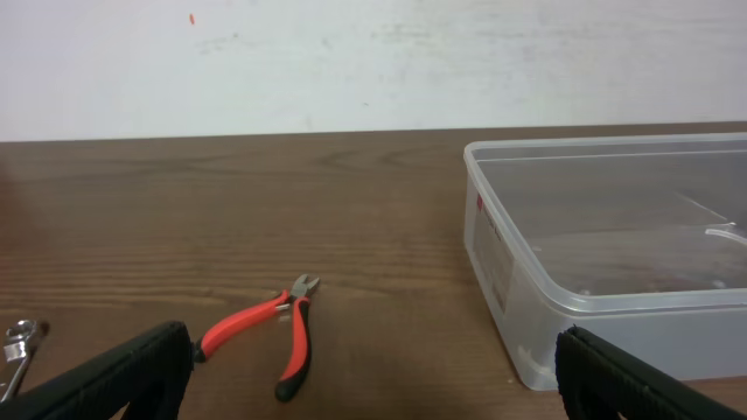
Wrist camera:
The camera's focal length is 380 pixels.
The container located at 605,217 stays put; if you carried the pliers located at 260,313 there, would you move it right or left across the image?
right

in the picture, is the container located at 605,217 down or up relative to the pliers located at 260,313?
up

